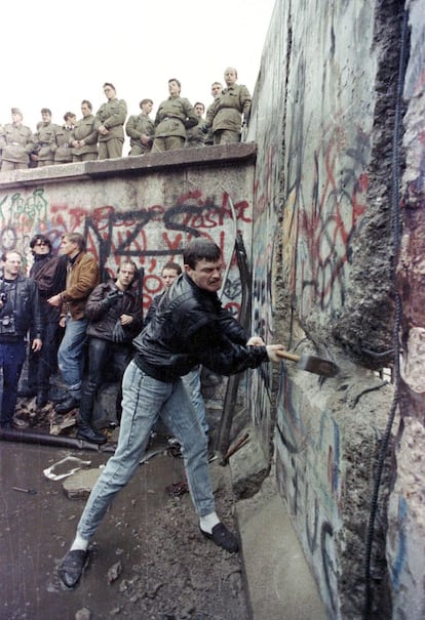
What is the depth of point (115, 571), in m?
2.408
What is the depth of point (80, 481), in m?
3.449
